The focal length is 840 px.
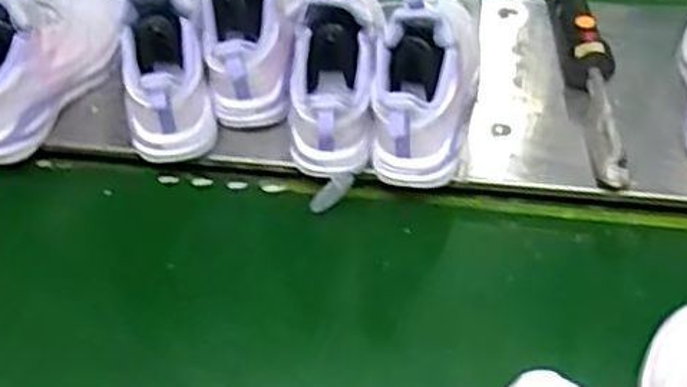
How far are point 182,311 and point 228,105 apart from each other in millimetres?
177

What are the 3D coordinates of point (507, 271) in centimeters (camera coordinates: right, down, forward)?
(13.3, 6.4, 68.6)

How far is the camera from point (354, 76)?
0.694 metres

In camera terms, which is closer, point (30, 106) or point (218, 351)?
point (218, 351)

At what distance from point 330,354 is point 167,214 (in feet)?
0.653

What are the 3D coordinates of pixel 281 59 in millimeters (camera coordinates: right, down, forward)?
(-53, -116, 722)

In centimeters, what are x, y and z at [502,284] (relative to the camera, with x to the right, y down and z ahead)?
(12.8, 7.3, 67.8)

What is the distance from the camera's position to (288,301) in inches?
26.79

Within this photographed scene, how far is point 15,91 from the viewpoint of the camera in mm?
709

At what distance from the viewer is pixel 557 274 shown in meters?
0.682

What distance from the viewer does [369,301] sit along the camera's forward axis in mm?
677

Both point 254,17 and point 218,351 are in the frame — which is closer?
point 218,351

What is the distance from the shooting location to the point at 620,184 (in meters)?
0.678

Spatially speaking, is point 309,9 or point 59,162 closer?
point 309,9

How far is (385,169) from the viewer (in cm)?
69.4

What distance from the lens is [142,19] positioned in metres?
0.704

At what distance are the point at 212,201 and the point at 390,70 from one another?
0.645 ft

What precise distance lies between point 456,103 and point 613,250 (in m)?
0.177

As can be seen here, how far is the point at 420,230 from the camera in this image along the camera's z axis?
0.713 m

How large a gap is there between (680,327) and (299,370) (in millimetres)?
282

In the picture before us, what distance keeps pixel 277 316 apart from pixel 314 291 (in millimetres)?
37
